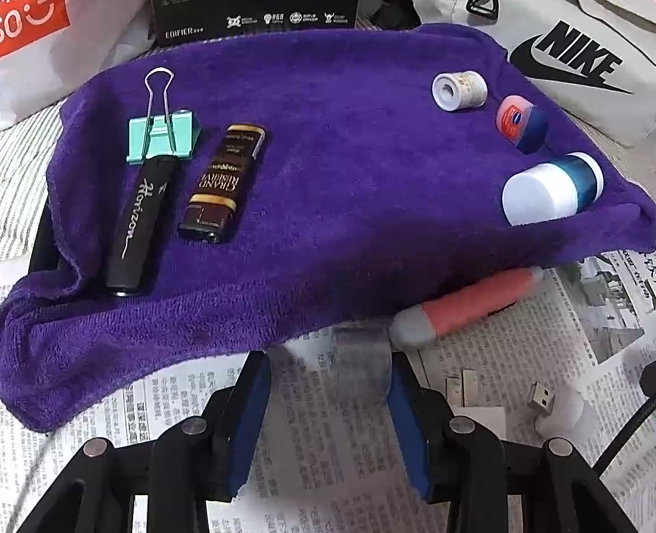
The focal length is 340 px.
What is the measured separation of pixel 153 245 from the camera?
0.139m

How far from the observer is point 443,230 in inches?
6.37

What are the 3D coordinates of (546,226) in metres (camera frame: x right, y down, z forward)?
(0.096, -0.018, 0.127)

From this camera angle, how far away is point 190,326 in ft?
0.333

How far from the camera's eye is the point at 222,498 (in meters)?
0.064

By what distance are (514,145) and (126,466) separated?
27.3cm

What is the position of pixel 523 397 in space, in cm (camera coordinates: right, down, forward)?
(8.6, 5.7, 12.5)

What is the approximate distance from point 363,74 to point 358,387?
22.8cm

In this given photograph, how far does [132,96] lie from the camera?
189 mm

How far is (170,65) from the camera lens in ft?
0.637

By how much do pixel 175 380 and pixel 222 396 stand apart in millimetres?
42

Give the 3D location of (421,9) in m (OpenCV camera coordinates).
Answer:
(0.103, -0.285, 0.288)

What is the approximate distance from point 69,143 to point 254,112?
4.64 inches

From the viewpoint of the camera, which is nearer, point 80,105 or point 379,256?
point 379,256

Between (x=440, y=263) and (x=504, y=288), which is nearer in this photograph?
(x=440, y=263)

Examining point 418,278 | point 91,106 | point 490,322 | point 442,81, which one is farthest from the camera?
point 442,81

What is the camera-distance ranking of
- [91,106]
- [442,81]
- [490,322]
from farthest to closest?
[442,81]
[91,106]
[490,322]

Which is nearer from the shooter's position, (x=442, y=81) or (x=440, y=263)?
(x=440, y=263)

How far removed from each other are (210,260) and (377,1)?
419 millimetres

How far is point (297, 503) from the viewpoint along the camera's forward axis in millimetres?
100

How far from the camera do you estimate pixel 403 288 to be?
121mm

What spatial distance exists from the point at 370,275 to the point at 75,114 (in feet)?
0.667

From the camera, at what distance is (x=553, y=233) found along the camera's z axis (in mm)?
129
